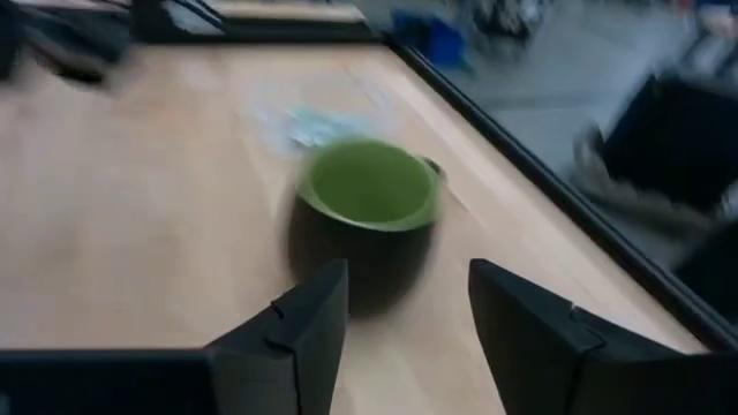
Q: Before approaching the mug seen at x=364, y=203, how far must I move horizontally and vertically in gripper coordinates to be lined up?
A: 14 millimeters to the left, 30 millimeters down
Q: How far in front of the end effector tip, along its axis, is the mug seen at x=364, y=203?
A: roughly 145 millimeters
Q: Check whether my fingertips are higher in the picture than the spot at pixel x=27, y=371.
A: yes
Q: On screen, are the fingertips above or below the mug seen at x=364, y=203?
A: below
